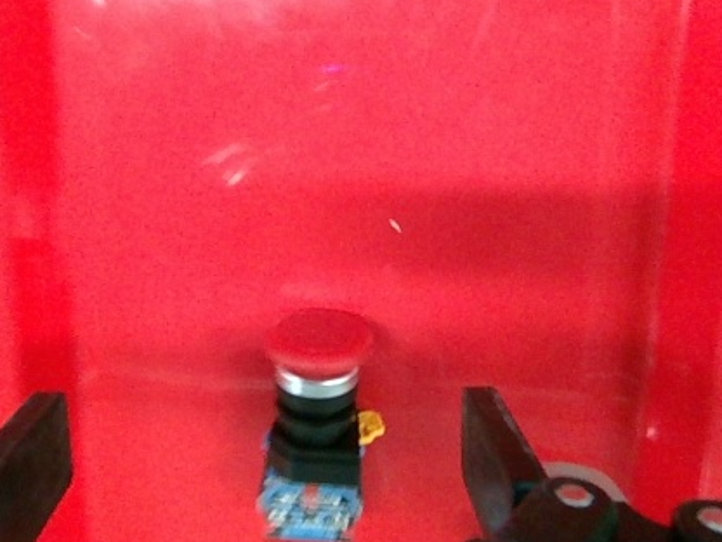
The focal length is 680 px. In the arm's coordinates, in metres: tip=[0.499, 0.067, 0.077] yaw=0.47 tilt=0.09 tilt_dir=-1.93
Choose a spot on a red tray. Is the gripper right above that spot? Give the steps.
Red tray: pixel (466, 98)
Going straight down, the gripper lands at: (299, 309)
Offset right in the picture ≈ 0.060 m
Offset up in the picture ≈ 0.078 m
Picture right, in the arm's axes = (cos(yaw), sin(yaw)) = (cos(0.47), sin(0.47)) = (0.892, 0.453)
Picture up, in the arm's axes = (-sin(yaw), cos(yaw)) = (-0.453, 0.892)
Move = offset right × picture right + offset up × picture up = 0.060 × (0.892, 0.453) + 0.078 × (-0.453, 0.892) = (0.018, 0.097) m
New position = tip + move = (0.499, 0.067) + (0.018, 0.097) = (0.517, 0.164) m
Length of the move = √(0.018² + 0.097²) = 0.099 m
Lined up (within 0.02 m)? 0.099 ≥ 0.02, so no
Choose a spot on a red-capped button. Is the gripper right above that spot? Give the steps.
Red-capped button: pixel (318, 344)
Going straight down, the gripper lands at: (299, 309)
Offset right in the picture ≈ 0.008 m
Offset up in the picture ≈ -0.009 m
Picture right, in the arm's axes = (cos(yaw), sin(yaw)) = (cos(0.47), sin(0.47)) = (0.892, 0.453)
Picture up, in the arm's axes = (-sin(yaw), cos(yaw)) = (-0.453, 0.892)
Move = offset right × picture right + offset up × picture up = 0.008 × (0.892, 0.453) + (-0.009) × (-0.453, 0.892) = (0.011, -0.004) m
New position = tip + move = (0.499, 0.067) + (0.011, -0.004) = (0.510, 0.063) m
Length of the move = √(0.011² + (-0.004)²) = 0.012 m
Lined up (within 0.02 m)? 0.012 < 0.02, so yes
